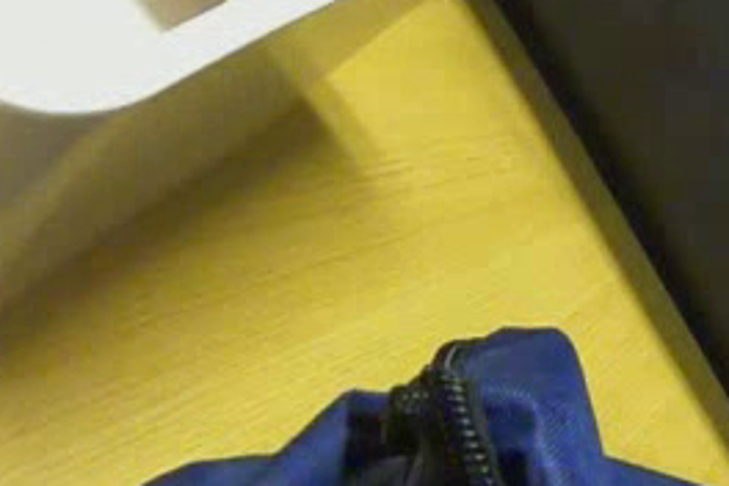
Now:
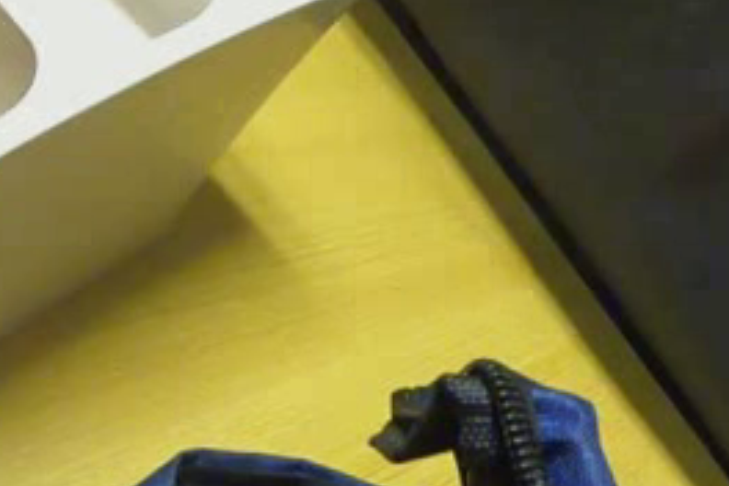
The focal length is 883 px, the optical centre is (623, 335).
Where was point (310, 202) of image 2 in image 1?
[384, 117]
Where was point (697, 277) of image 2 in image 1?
out of view
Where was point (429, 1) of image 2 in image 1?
out of view
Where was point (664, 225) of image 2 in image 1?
out of view
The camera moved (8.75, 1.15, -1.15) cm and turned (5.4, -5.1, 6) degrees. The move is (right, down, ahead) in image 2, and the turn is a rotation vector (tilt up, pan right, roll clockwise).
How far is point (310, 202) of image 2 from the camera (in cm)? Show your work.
Same point in image 1: (384, 117)
Lens distortion: too large to triangulate
Depth ≈ 50.1 cm
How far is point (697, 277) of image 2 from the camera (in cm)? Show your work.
Same point in image 1: out of view, so can't triangulate
Depth ≈ 56.1 cm
